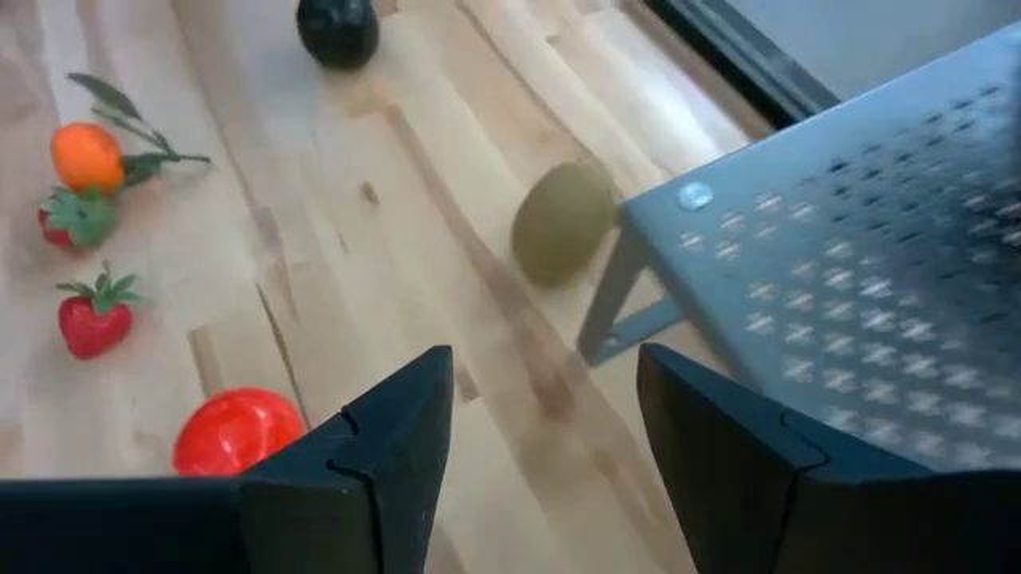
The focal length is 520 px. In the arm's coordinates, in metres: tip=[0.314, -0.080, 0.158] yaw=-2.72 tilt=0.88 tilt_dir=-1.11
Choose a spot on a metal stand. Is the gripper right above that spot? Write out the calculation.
Metal stand: at (846, 239)
Going straight down, the gripper lands at: (544, 491)
Error right in the image ≈ 0.097 m
Error up in the image ≈ 0.056 m
Image right, in the arm's axes = (cos(yaw), sin(yaw)) = (cos(-2.72), sin(-2.72)) = (-0.912, -0.409)
Image up, in the arm's axes = (-sin(yaw), cos(yaw)) = (0.409, -0.912)
Move = error right × image right + error up × image up = 0.097 × (-0.912, -0.409) + 0.056 × (0.409, -0.912) = (-0.066, -0.091) m
New position = tip + move = (0.314, -0.080) + (-0.066, -0.091) = (0.248, -0.171) m
Length of the move = √((-0.066)² + (-0.091)²) = 0.112 m
Lined up (within 0.02 m)? 0.112 ≥ 0.02, so no
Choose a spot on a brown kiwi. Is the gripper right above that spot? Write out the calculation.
Brown kiwi: at (562, 222)
Going straight down, the gripper lands at: (544, 491)
Error right in the image ≈ 0.013 m
Error up in the image ≈ 0.129 m
Image right, in the arm's axes = (cos(yaw), sin(yaw)) = (cos(-2.72), sin(-2.72)) = (-0.912, -0.409)
Image up, in the arm's axes = (-sin(yaw), cos(yaw)) = (0.409, -0.912)
Move = error right × image right + error up × image up = 0.013 × (-0.912, -0.409) + 0.129 × (0.409, -0.912) = (0.041, -0.123) m
New position = tip + move = (0.314, -0.080) + (0.041, -0.123) = (0.355, -0.203) m
Length of the move = √(0.041² + (-0.123)²) = 0.130 m
Lined up (within 0.02 m)? 0.130 ≥ 0.02, so no
